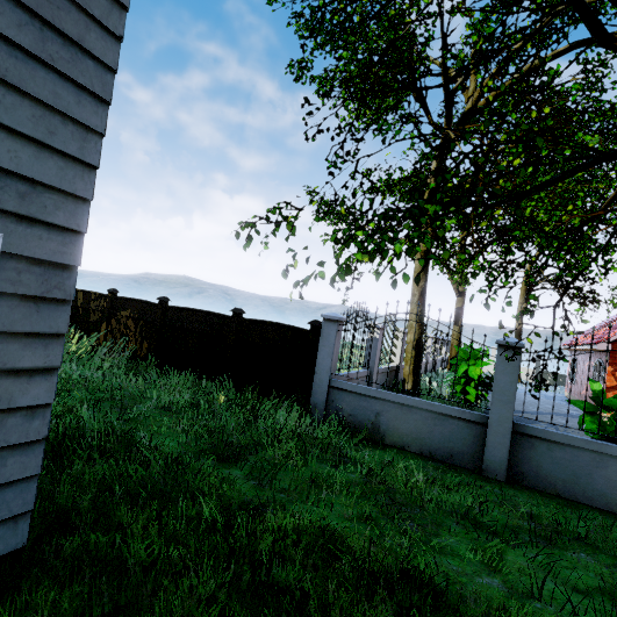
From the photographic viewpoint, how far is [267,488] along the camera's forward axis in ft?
14.0

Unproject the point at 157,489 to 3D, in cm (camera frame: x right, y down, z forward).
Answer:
(-162, 193, 397)

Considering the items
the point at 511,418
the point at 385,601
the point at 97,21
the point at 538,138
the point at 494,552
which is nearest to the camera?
the point at 538,138

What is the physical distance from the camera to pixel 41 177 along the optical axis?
2.36m

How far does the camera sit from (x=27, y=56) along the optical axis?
221 cm

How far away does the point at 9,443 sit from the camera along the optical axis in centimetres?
242

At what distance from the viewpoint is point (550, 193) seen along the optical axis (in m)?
5.43

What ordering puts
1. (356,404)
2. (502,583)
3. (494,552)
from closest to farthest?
1. (502,583)
2. (494,552)
3. (356,404)

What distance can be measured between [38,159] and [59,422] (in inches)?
163

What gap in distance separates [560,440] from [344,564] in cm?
463

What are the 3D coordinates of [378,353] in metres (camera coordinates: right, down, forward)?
(2.00, 1.30, 10.94)

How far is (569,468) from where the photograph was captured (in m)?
6.01

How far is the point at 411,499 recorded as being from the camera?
467 cm

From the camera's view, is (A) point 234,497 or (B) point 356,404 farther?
(B) point 356,404

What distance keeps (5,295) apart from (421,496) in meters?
5.12

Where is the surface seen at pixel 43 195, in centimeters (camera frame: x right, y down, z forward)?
(-177, -75, 240)

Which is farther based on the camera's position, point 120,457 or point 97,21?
point 120,457

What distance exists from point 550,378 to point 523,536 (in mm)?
32051

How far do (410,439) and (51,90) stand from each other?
7076 mm

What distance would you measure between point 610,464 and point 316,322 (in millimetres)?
5291

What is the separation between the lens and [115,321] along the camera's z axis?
36.3 feet

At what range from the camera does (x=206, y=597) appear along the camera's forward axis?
2725mm

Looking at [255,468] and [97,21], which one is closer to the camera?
[97,21]
